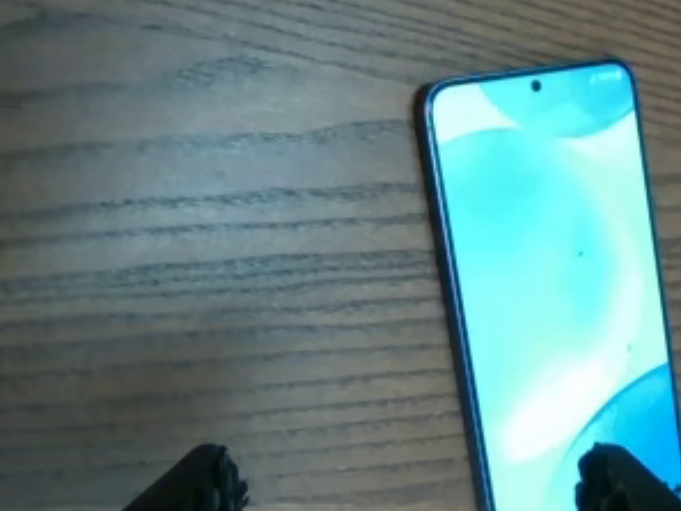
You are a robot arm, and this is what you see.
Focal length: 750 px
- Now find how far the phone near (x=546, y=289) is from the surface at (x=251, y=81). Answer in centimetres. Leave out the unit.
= 10.7
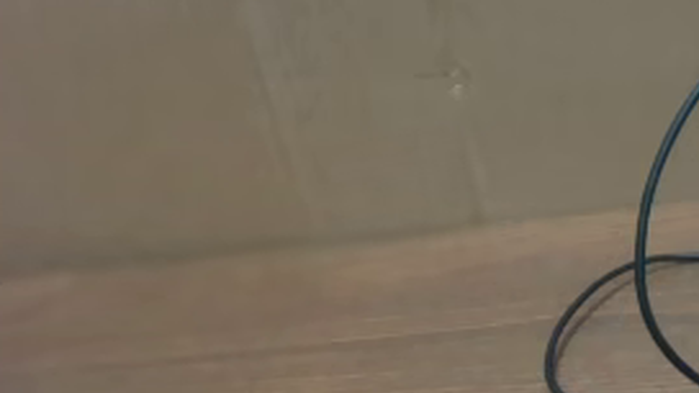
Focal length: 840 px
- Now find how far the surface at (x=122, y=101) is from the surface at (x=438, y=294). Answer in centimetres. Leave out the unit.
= 33.2
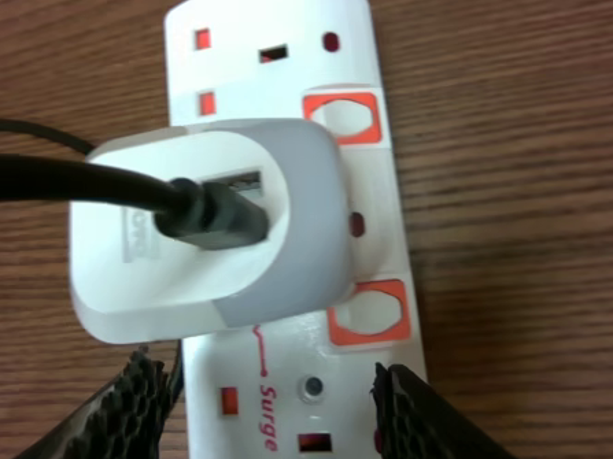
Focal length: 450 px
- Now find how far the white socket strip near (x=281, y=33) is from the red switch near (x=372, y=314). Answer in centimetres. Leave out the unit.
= 8.6
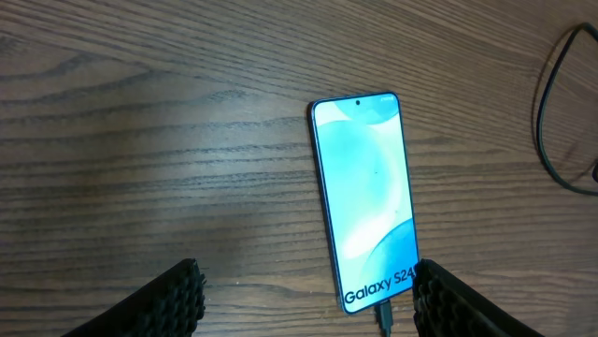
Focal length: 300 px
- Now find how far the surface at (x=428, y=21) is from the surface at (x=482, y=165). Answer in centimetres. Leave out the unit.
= 14.1
